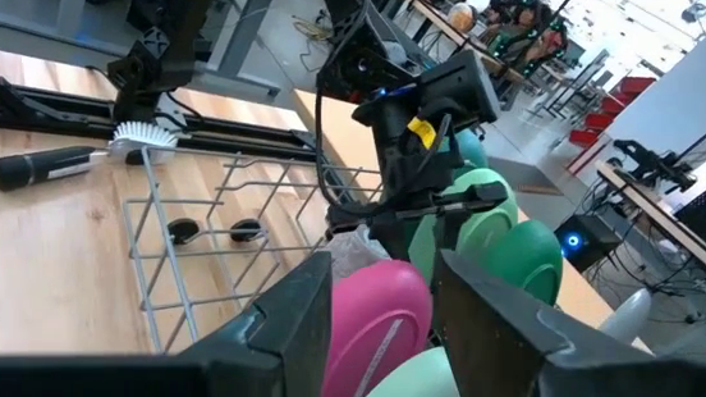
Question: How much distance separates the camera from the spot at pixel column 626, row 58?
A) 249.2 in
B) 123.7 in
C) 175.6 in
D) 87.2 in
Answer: C

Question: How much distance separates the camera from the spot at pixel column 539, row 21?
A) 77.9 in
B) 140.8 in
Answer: B

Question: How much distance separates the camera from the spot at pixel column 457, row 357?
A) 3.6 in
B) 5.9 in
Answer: A

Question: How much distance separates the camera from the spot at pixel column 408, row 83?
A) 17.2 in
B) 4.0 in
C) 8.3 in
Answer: A

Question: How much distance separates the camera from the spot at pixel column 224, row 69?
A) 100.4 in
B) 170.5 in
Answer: A

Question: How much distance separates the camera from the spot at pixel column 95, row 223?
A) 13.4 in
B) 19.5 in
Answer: B

